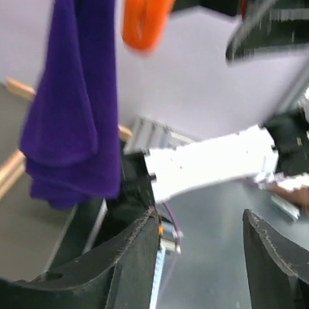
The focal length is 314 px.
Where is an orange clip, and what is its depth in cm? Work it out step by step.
Location: (146, 13)
Opposite edges: (123, 16), (166, 20)
Apparent size = √((166 - 123)² + (20 - 16)²) = 43 px
Physical size ≈ 2.1 cm
Depth = focal length · physical size / apparent size = 314 · 2.1 / 43 = 15.3 cm
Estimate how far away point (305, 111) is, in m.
0.474
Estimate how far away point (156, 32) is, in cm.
15.6
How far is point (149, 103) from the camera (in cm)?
71.4
